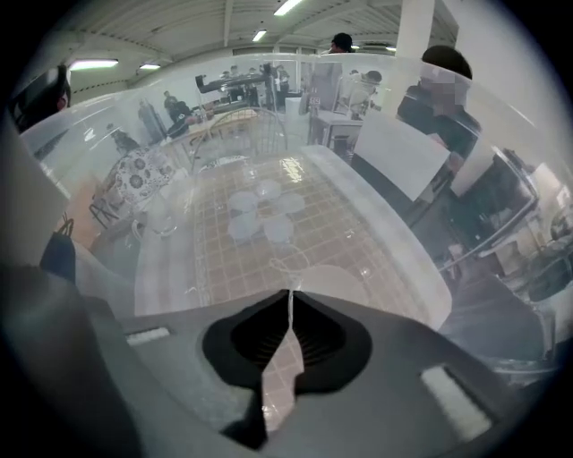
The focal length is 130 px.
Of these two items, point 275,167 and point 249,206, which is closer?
point 249,206

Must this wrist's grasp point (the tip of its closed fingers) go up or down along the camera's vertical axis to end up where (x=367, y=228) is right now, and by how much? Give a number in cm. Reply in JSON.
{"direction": "up", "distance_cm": 4.4}

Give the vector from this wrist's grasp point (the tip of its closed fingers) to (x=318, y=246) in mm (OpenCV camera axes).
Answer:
(61, -10, 147)

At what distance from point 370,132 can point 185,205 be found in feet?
1.485

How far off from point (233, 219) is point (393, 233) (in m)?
0.367

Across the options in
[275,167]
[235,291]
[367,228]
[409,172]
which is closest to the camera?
[409,172]

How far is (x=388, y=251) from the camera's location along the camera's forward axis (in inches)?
9.66

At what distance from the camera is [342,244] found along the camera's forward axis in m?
0.255

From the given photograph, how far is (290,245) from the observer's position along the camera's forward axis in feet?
0.836

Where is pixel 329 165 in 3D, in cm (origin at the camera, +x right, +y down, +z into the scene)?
(12.3, -18.5, 39.3)

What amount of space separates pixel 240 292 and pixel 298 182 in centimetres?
28.8

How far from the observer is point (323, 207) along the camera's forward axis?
305 mm

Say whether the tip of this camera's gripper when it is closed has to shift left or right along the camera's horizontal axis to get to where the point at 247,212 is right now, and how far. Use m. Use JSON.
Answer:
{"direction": "left", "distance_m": 0.090}

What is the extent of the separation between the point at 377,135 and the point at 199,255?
39.8 centimetres

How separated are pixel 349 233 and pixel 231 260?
0.241 m

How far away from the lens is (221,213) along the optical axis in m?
0.295

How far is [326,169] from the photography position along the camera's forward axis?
38.2cm

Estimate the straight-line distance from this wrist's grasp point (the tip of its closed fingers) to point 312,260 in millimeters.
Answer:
142

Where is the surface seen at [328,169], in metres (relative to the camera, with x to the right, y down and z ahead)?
(0.113, -0.165, 0.382)

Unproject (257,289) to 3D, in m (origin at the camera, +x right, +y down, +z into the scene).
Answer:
(-0.055, 0.110, 0.211)

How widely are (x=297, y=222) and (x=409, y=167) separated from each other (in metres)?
0.221

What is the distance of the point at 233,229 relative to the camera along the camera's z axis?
27.2 centimetres

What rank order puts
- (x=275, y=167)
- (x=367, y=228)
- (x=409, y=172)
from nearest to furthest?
1. (x=409, y=172)
2. (x=367, y=228)
3. (x=275, y=167)

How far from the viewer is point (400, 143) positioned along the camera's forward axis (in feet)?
0.488

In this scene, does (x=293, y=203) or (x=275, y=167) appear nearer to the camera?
(x=293, y=203)

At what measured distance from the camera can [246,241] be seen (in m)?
0.258
